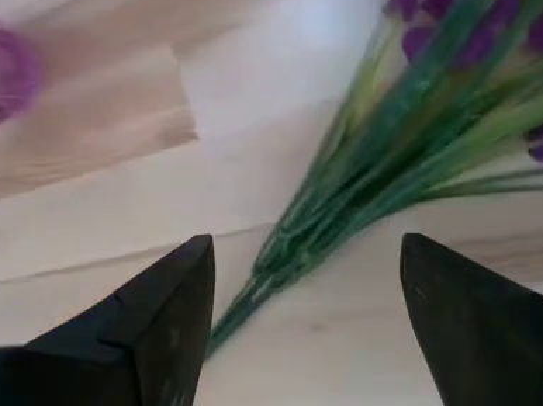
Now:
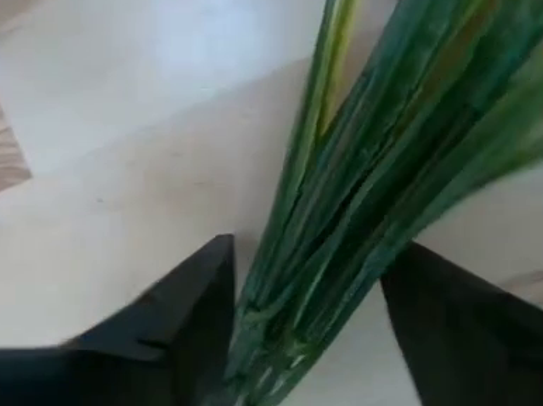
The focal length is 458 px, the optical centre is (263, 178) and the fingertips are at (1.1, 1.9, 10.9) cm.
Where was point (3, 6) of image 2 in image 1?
[195, 40]
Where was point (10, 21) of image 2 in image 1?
[198, 49]
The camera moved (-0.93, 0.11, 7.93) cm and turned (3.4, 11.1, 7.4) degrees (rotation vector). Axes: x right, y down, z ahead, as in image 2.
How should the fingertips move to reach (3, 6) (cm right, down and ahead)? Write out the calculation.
In image 1: (195, 40)
Lens distortion: small
Corrected for the turn = (195, 40) rotated by (-3.4, -11.1, -7.4) degrees = (86, 79)
Shift in x = 86 − 3 = 83 px
Pixels from centre = 86 − 263 = -177 px
Depth = (focal length × move right − pixels from centre × move ahead) / shift = (458 × (-0.93) − (-177) × 7.93) / 83 = (-425.94 − (-1403.61)) / 83 = 977.67 / 83 = 11.8 cm
Right of the camera = (x − centre x) × depth / focal length = (3 − 263) × 11.8 / 458 = -6.7 cm
Down from the camera = (y − centre y) × depth / focal length = (6 − 178) × 11.8 / 458 = -4.4 cm
From the fingertips = (right, down, depth) − fingertips = (-6.7, -4.4, 11.8) − (1.1, 1.9, 10.9) = (-7.8, -6.3, 0.9) cm
Between the fingers? no
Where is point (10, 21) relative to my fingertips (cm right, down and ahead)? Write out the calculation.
In image 1: (198, 49)
Lens distortion: small
Corrected for the turn = (198, 49) rotated by (-3.4, -11.1, -7.4) degrees = (90, 88)
Shift in x = 90 − 10 = 80 px
Pixels from centre = 90 − 263 = -173 px
Depth = (focal length × move right − pixels from centre × move ahead) / shift = (458 × (-0.93) − (-173) × 7.93) / 80 = (-425.94 − (-1371.89)) / 80 = 945.95 / 80 = 11.8 cm
Right of the camera = (x − centre x) × depth / focal length = (10 − 263) × 11.8 / 458 = -6.5 cm
Down from the camera = (y − centre y) × depth / focal length = (21 − 178) × 11.8 / 458 = -4.0 cm
From the fingertips = (right, down, depth) − fingertips = (-6.5, -4.0, 11.8) − (1.1, 1.9, 10.9) = (-7.6, -5.9, 0.9) cm
Between the fingers? no
